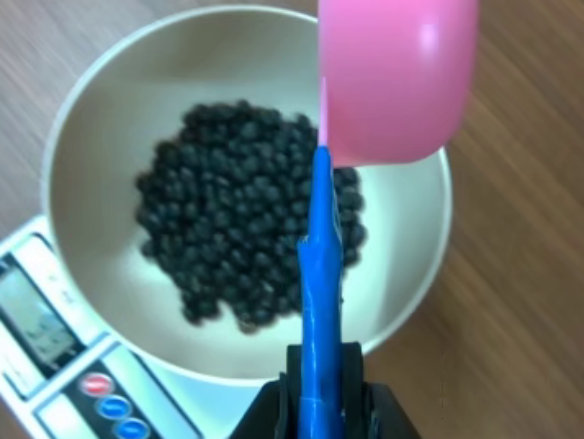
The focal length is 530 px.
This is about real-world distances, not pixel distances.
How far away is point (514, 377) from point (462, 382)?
0.033 metres

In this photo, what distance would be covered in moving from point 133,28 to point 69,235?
0.189m

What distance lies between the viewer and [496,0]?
389 millimetres

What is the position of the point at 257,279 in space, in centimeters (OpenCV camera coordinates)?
(-1.7, 3.0, 26.8)

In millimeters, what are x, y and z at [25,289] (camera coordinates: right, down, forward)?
(-137, 36, 282)

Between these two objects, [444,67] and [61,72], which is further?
[61,72]

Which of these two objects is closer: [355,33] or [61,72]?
[355,33]

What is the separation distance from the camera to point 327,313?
0.285 ft

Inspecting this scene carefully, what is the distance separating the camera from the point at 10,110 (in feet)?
1.083

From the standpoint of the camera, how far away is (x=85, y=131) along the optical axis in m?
0.233

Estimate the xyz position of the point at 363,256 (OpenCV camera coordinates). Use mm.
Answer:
(38, 19, 277)

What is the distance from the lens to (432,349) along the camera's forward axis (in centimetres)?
31.0

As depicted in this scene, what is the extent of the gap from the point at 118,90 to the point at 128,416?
15.7 cm

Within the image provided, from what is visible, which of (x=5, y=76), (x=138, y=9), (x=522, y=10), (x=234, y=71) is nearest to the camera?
(x=234, y=71)

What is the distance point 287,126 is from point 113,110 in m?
0.089

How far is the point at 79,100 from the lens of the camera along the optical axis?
226 millimetres

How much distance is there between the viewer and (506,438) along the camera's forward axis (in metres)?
0.299

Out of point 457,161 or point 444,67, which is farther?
point 457,161

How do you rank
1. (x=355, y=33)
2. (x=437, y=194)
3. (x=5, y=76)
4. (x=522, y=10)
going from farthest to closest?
(x=522, y=10), (x=5, y=76), (x=437, y=194), (x=355, y=33)

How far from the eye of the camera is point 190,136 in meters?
0.287

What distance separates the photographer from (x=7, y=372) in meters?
0.273

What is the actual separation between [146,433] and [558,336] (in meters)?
0.245

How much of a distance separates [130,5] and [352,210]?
211mm
